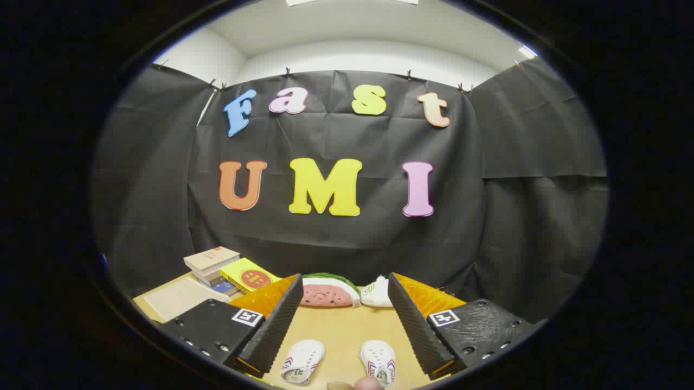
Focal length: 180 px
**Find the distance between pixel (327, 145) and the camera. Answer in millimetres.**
875 mm

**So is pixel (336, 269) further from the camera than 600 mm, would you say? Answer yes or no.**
yes

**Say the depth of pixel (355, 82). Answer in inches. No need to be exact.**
34 in

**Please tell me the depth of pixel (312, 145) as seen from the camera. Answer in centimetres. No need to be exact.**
88 cm

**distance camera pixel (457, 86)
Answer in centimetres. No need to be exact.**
85 cm

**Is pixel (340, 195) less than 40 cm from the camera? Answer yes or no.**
no

